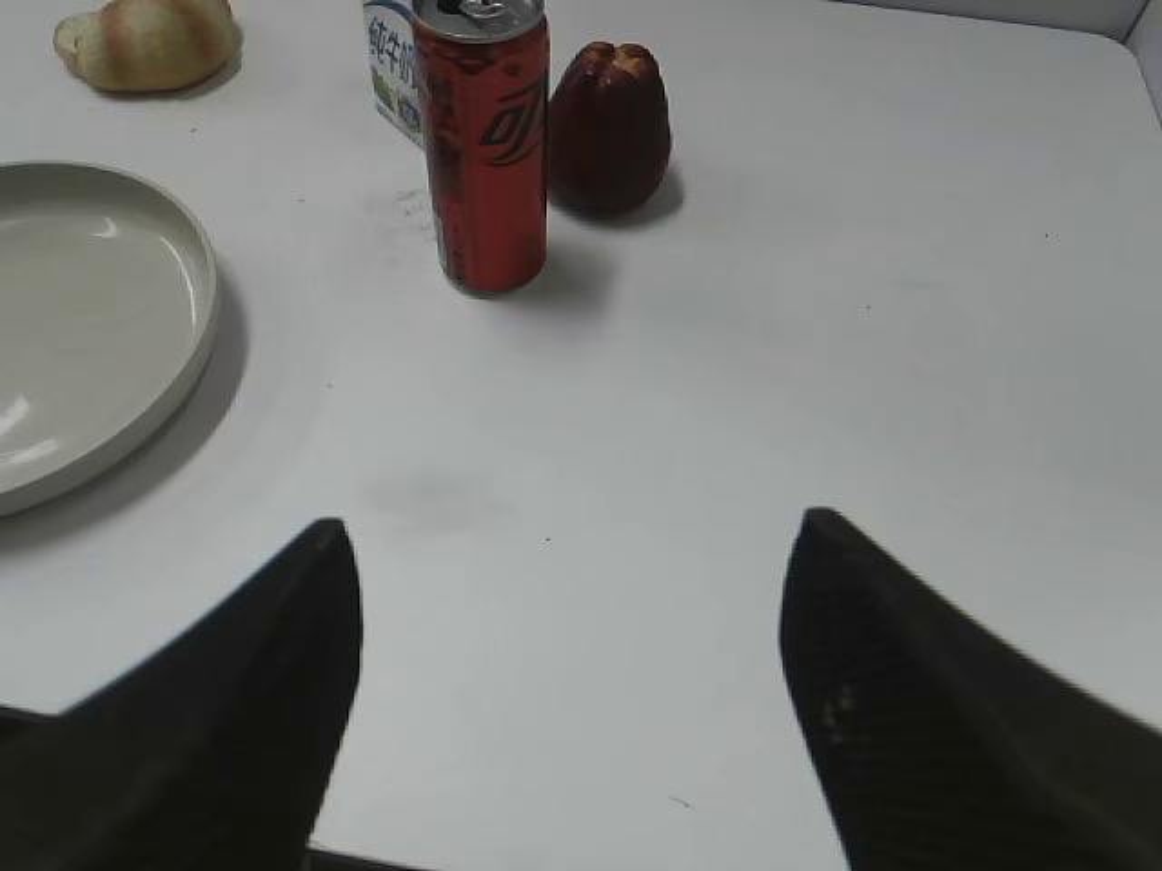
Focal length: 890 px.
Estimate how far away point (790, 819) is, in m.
0.301
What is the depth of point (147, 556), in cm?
35.8
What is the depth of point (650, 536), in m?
0.366
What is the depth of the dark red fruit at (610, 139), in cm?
43.5
